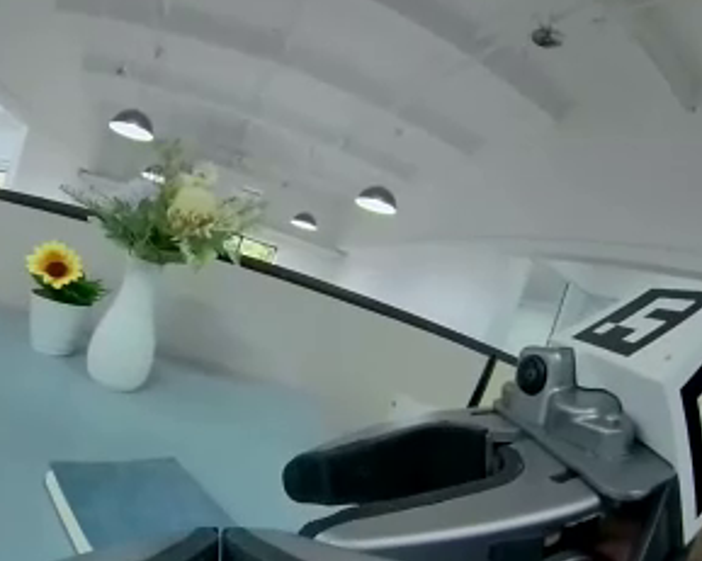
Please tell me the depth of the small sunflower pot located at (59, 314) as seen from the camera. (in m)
0.44 meters.
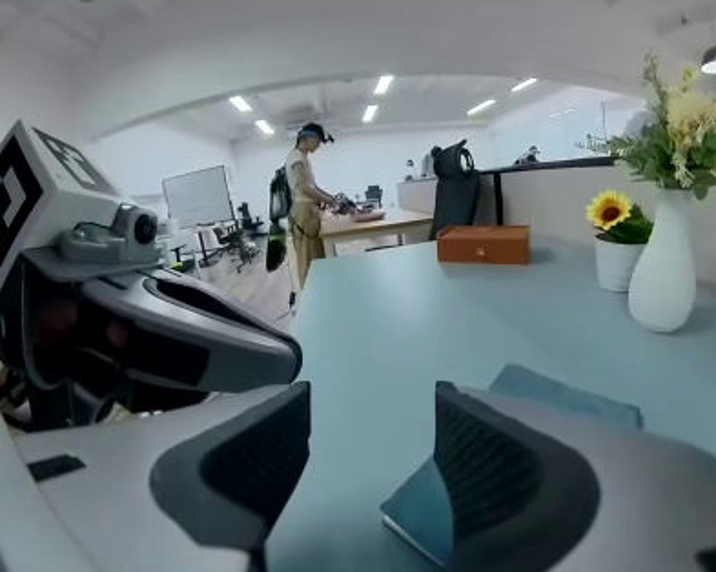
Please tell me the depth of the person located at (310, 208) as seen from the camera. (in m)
1.97 meters.
